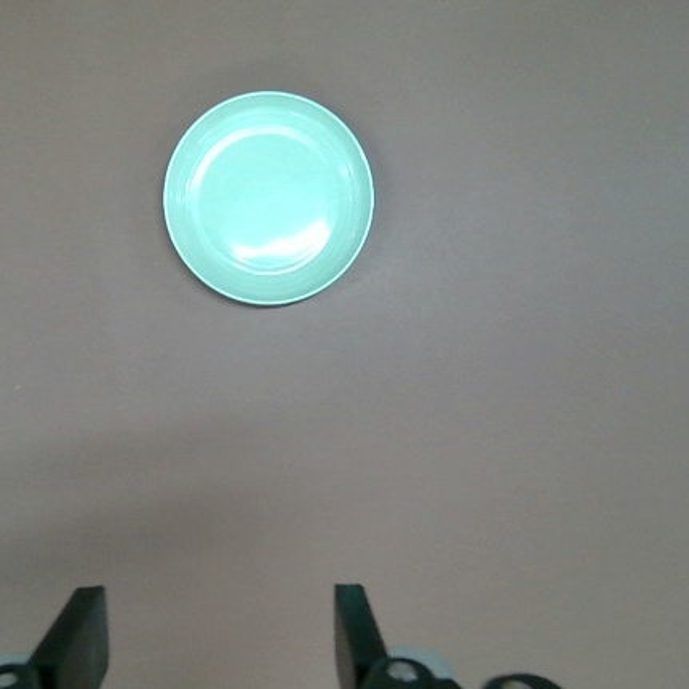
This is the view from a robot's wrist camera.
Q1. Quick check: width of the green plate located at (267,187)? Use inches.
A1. around 7.8 in

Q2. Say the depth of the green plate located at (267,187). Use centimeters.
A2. around 59.9 cm

